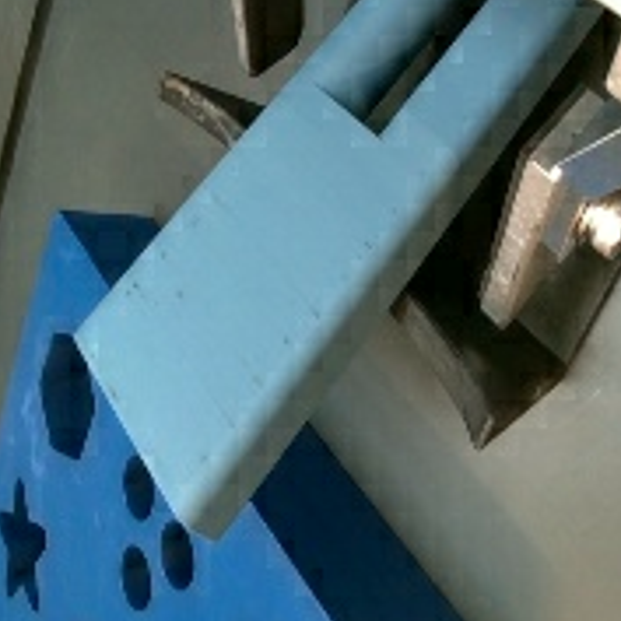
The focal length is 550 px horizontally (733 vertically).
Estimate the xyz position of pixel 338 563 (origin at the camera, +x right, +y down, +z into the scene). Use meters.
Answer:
(0.009, 0.061, 0.182)

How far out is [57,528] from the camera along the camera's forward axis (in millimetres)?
251

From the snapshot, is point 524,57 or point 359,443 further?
point 359,443

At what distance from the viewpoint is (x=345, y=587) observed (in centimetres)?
17.6

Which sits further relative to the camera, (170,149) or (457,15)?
(170,149)

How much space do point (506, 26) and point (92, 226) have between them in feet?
0.62

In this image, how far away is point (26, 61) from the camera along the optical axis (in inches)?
13.59

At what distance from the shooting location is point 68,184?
1.081ft

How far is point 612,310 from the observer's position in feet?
0.52

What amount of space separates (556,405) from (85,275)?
0.607 ft

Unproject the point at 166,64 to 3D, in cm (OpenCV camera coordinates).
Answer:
(-7.2, -9.3, 27.5)

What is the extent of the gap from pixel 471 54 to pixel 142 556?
189 millimetres

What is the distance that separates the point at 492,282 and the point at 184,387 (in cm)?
7.2

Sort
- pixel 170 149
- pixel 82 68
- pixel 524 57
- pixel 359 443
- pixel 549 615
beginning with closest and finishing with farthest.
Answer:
pixel 524 57
pixel 549 615
pixel 359 443
pixel 170 149
pixel 82 68

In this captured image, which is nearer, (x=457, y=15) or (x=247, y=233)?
(x=247, y=233)

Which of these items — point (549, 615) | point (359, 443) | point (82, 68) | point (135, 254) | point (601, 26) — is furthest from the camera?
point (82, 68)

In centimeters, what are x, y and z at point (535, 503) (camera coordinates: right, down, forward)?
(7.2, 4.7, 17.6)

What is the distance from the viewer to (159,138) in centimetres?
27.9

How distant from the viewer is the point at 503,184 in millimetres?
170

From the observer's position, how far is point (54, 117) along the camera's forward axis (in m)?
0.34

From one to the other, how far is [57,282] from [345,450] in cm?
13.8

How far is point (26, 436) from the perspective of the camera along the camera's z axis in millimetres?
265

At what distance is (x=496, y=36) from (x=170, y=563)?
17.4 cm
